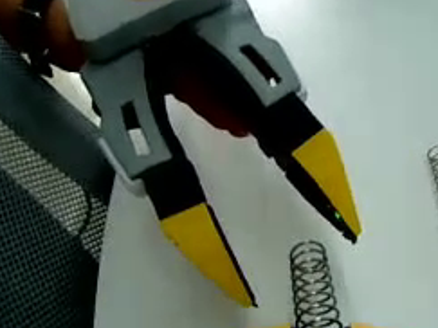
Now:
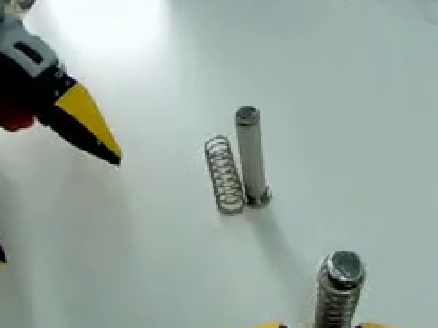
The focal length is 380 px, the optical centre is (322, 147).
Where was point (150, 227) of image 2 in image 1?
[374, 227]
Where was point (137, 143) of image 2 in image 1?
[350, 133]
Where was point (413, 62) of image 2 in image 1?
out of view
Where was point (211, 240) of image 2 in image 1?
[435, 247]
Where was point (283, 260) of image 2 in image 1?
out of view
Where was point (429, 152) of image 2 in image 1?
out of view
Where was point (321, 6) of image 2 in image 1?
out of view
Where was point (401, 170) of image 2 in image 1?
out of view
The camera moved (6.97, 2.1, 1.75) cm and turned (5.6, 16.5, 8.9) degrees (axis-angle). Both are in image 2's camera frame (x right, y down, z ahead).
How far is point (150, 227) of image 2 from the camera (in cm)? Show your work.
In image 1: (374, 227)
Lens distortion: too large to triangulate
Estimated depth ≈ 18.6 cm
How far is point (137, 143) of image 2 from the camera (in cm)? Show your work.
In image 1: (350, 133)
Lens distortion: too large to triangulate
Estimated depth ≈ 23.4 cm
